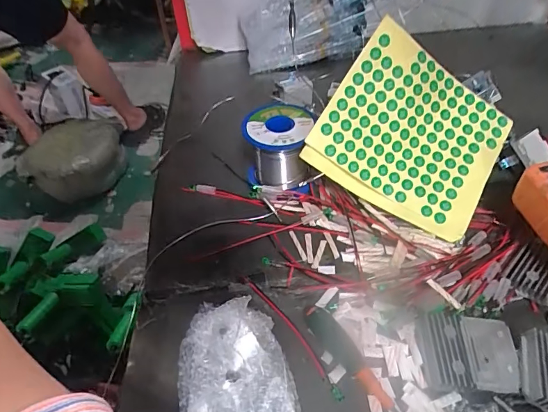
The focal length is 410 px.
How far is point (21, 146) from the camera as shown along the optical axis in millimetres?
1959

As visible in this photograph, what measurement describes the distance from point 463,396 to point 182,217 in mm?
249

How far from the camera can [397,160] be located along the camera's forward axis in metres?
0.350

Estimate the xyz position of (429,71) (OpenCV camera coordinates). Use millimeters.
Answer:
(133, -115, 350)

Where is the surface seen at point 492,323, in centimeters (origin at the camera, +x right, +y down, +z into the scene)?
(14.5, 7.8, 27.1)

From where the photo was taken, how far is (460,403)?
24.6cm

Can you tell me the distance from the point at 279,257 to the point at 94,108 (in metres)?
2.193

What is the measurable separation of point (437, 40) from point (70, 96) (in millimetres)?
1977

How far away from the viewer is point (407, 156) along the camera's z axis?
0.353 m

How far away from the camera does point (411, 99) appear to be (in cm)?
34.8

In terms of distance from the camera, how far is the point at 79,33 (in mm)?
1570

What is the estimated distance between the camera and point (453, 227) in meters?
0.340

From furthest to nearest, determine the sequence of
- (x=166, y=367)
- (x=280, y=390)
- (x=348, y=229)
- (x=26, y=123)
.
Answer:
(x=26, y=123) > (x=348, y=229) > (x=166, y=367) > (x=280, y=390)

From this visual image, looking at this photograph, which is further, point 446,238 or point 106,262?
point 106,262

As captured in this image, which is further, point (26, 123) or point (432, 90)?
point (26, 123)

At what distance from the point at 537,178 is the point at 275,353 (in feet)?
0.734

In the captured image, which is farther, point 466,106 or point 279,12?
point 279,12

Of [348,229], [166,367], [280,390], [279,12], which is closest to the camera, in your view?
[280,390]

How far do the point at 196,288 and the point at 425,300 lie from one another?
173 mm

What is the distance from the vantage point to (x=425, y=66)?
0.349m

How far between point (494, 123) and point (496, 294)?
6.28 inches

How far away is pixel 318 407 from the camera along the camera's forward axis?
251 millimetres

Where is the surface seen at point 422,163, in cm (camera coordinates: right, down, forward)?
(12.9, -3.7, 35.5)
